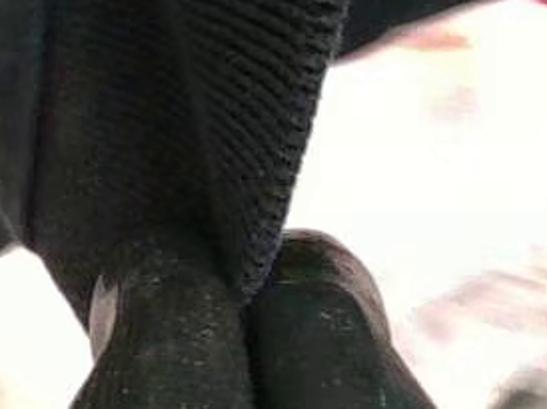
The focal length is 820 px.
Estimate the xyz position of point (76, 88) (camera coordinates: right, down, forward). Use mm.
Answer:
(-25, -15, 99)

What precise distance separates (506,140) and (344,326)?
0.99 m

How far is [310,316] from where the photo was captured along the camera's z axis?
70mm

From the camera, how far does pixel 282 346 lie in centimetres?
6.8

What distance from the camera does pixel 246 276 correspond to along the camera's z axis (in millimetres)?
76

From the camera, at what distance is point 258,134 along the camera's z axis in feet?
0.24

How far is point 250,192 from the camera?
7.5 cm

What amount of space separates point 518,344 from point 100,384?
0.89 metres

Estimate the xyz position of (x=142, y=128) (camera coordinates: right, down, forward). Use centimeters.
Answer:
(-1.5, -0.9, 9.3)

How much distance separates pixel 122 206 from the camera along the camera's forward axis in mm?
99

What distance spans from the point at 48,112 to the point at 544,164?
3.183 ft

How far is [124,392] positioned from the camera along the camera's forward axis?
0.06 meters

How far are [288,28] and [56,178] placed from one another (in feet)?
0.18

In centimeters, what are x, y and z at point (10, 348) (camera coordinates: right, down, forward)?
(-24.4, 13.5, 72.6)

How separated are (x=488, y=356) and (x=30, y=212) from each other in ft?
2.67

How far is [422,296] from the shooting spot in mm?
888

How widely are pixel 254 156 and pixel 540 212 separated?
95.4cm

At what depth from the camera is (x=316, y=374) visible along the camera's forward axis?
65mm
